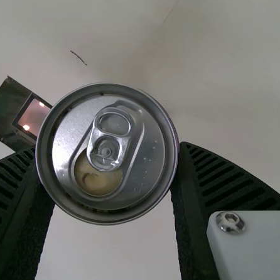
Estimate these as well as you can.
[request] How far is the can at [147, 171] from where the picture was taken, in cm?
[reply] 9.7 cm
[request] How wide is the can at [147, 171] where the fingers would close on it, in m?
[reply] 0.055 m
